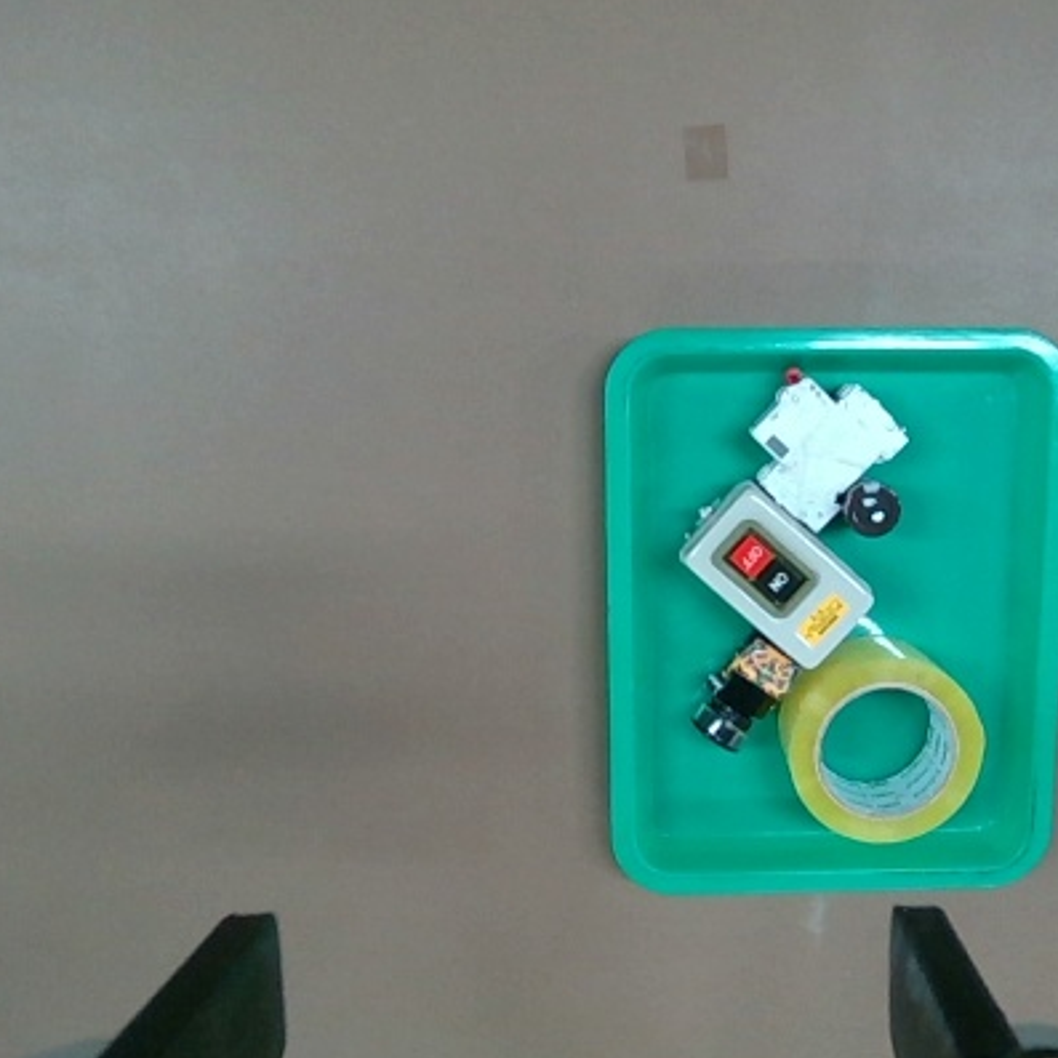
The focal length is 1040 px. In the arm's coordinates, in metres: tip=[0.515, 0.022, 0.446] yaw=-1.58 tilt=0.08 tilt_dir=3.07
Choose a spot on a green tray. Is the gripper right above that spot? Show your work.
Green tray: at (651, 662)
Going straight down, the gripper lands at: (641, 519)
Offset right in the image ≈ 0.004 m
Offset up in the image ≈ -0.087 m
Image right, in the arm's axes = (cos(yaw), sin(yaw)) = (cos(-1.58), sin(-1.58)) = (-0.009, -1.000)
Image up, in the arm's axes = (-sin(yaw), cos(yaw)) = (1.000, -0.009)
Move = offset right × image right + offset up × image up = 0.004 × (-0.009, -1.000) + (-0.087) × (1.000, -0.009) = (-0.087, -0.003) m
Target = tip + move = (0.515, 0.022) + (-0.087, -0.003) = (0.428, 0.019) m
Distance to move = √((-0.087)² + (-0.003)²) = 0.087 m
Lined up (within 0.02 m)? 0.087 ≥ 0.02, so no
